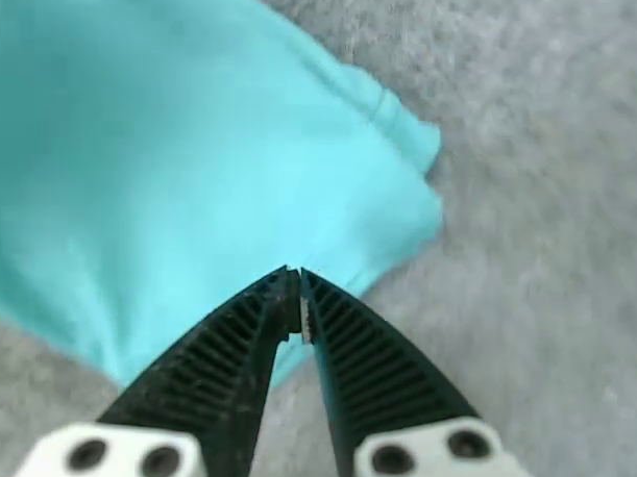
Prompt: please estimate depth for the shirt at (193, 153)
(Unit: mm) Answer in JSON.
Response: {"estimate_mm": 175}

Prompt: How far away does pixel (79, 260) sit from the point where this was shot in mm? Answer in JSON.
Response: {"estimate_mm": 190}

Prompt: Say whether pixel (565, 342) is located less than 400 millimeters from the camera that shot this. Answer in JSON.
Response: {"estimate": true}

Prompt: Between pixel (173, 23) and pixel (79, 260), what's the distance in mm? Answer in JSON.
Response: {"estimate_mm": 100}

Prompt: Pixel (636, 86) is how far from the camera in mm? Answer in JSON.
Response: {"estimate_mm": 169}

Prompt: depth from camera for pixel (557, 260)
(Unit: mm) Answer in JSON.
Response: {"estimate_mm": 194}

